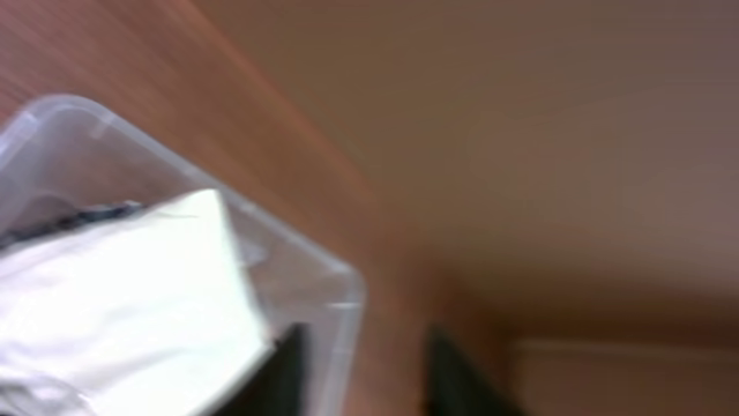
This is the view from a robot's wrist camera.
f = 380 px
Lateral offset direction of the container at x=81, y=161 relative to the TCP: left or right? left
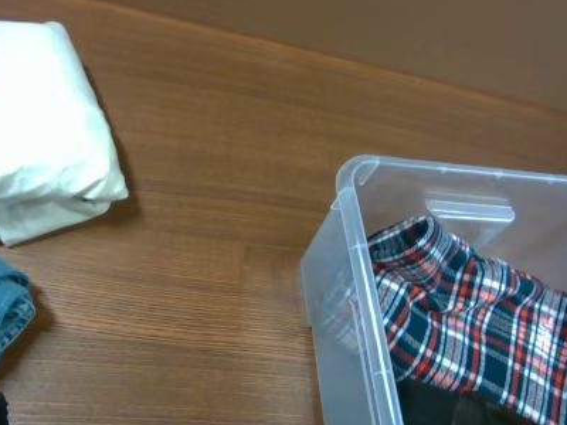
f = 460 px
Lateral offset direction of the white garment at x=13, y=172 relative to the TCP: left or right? left
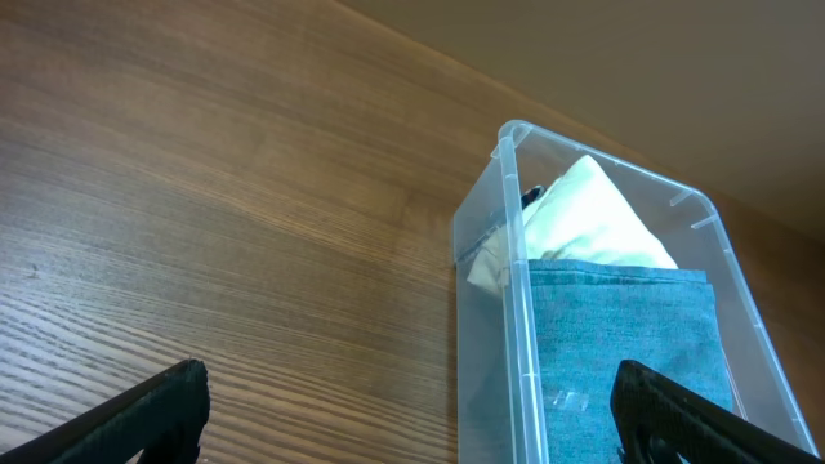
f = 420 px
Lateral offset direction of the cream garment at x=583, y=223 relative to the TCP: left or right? right
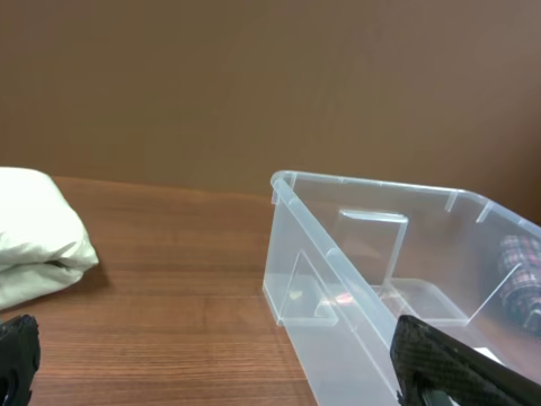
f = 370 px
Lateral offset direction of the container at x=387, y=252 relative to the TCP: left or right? right
